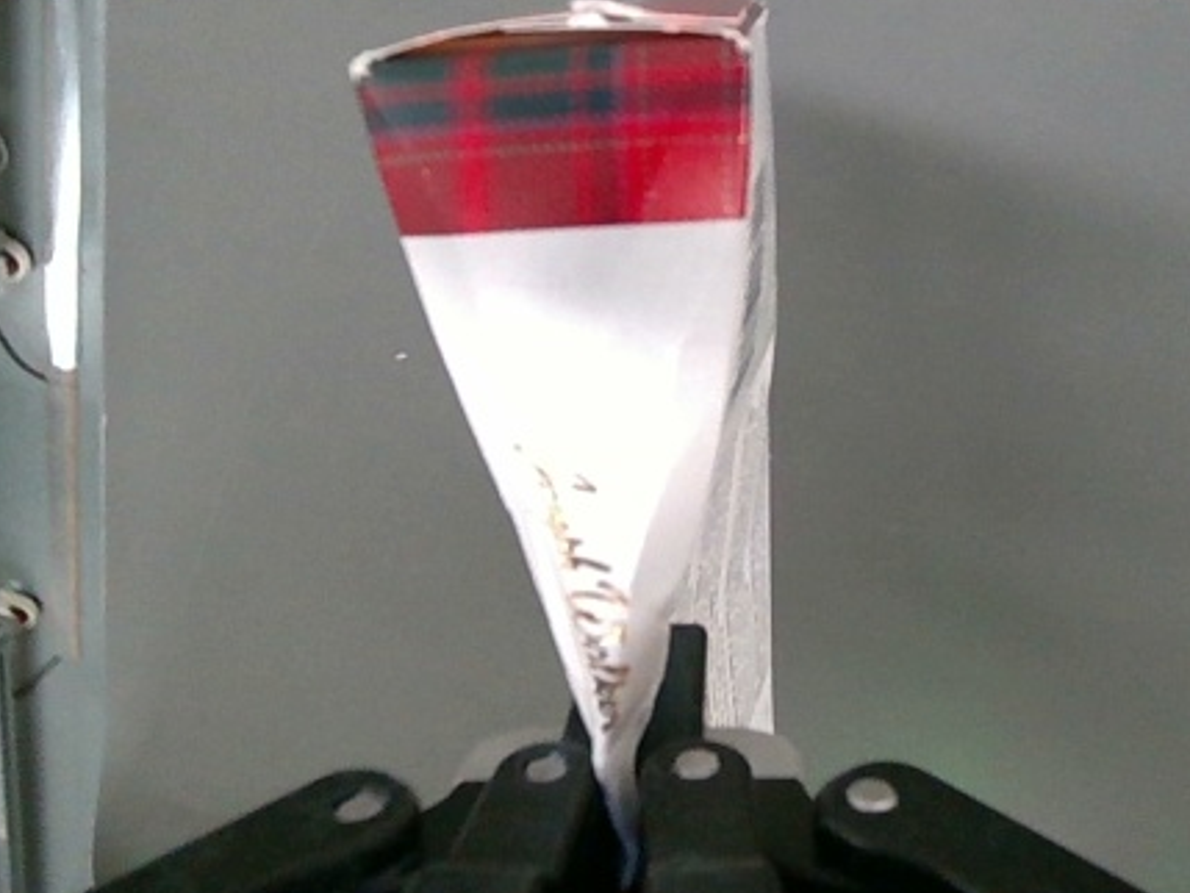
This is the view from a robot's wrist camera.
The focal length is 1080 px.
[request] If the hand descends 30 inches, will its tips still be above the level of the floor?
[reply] No
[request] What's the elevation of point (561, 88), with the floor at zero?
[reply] 15.5 inches
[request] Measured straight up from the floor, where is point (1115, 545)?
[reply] 0.0 inches
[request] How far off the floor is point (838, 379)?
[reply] 0.0 inches
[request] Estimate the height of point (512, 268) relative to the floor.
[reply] 15.8 inches
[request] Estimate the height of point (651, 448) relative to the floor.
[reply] 15.9 inches
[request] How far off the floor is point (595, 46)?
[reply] 15.5 inches
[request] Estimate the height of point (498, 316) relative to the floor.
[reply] 15.8 inches
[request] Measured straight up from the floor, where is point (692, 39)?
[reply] 15.4 inches
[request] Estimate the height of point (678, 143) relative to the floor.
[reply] 15.5 inches
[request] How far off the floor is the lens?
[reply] 20.2 inches
